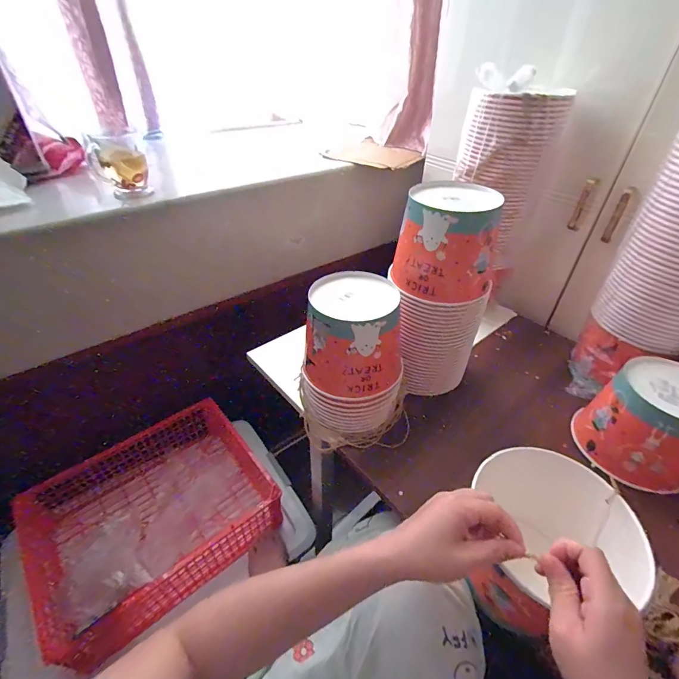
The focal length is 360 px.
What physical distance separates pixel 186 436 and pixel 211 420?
0.080 metres

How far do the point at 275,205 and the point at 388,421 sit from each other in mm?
719

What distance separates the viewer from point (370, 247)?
4.371ft

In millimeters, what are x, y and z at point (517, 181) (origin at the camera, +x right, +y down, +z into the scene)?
(337, -300, 687)

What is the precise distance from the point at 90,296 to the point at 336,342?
588mm

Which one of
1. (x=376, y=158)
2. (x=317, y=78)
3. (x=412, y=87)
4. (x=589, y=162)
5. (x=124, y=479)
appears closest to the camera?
(x=589, y=162)

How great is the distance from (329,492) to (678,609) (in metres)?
0.595

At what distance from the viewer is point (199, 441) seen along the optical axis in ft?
3.678

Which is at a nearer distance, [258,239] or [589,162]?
[589,162]

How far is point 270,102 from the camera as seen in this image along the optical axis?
1.847 metres

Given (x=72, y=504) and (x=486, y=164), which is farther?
(x=72, y=504)

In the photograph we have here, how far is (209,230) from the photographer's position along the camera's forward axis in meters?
0.937

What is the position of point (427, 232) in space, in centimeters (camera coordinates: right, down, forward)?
(12.6, -15.3, 51.7)

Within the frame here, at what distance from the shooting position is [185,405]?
1065 mm

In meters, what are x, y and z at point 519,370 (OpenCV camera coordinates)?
(0.373, 0.065, 0.753)

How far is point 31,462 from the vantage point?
811 mm

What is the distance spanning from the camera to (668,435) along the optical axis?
49.8 centimetres

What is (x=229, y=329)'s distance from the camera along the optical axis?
108.1 cm

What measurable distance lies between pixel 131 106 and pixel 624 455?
1747mm

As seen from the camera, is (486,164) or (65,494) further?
(65,494)

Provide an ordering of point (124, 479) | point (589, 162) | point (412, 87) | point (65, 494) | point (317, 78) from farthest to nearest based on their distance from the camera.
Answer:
point (317, 78) → point (412, 87) → point (124, 479) → point (65, 494) → point (589, 162)

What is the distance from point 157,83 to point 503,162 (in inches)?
57.93

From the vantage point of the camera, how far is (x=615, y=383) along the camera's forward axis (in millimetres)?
558
